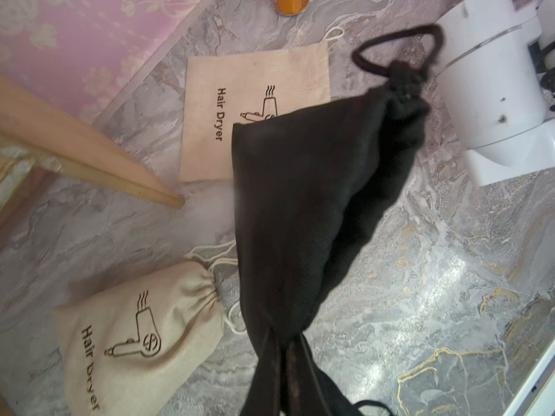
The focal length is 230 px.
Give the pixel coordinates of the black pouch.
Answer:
(306,202)

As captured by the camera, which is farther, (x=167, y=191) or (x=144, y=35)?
(x=144, y=35)

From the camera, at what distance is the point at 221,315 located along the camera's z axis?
305 millimetres

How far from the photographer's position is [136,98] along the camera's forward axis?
1.379 feet

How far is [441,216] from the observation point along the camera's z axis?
32.3cm

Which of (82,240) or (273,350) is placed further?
(82,240)

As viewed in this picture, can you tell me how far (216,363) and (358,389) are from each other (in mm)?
195

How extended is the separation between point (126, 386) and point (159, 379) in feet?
0.12

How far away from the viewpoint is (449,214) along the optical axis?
322mm

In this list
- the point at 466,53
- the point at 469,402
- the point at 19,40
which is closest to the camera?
the point at 466,53

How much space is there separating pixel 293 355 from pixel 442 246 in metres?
0.33

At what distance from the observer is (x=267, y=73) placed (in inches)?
15.27

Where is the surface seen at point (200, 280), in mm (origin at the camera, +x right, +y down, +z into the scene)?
(-102, 91, 317)

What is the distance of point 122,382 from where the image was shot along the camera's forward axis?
265 millimetres

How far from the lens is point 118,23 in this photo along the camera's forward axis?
37.9 cm

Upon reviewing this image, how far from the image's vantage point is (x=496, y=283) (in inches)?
11.86

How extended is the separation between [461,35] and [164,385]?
1.441 ft

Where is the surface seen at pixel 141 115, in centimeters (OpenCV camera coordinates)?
(-23.7, -15.2, 41.3)
